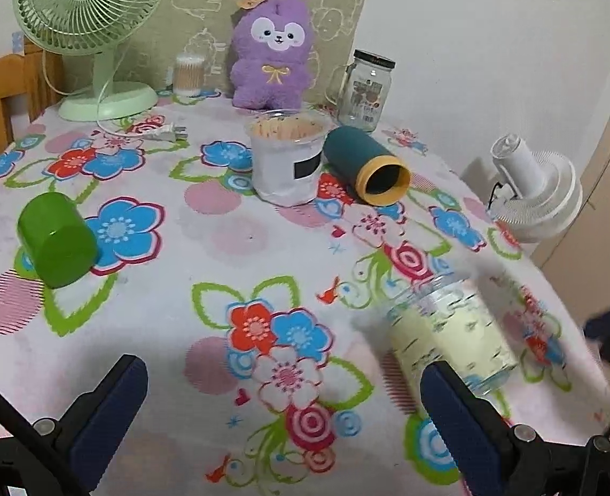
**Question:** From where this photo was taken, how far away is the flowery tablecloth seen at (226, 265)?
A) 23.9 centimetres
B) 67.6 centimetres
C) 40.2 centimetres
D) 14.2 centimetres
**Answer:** A)

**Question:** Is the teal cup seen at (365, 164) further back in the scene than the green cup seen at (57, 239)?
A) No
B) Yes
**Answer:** B)

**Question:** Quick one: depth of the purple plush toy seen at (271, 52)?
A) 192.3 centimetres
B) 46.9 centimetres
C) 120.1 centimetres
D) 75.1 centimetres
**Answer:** B)

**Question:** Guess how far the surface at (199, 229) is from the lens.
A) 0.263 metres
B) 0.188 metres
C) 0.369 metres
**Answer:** A)

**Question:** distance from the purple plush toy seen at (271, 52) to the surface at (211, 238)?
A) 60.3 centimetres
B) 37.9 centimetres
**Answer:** B)

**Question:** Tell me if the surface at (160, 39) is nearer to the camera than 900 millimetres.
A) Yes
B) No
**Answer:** A)

